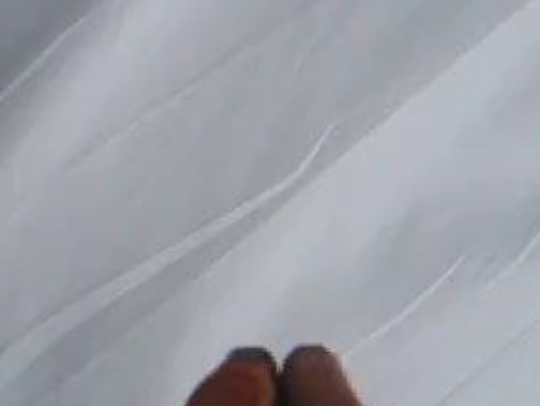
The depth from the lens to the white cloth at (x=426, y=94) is ninety centimetres.
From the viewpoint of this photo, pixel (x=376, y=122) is eighty-eight centimetres away.
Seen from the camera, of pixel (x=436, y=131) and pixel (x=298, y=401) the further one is pixel (x=436, y=131).
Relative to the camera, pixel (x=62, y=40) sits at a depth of eighty-two centimetres.
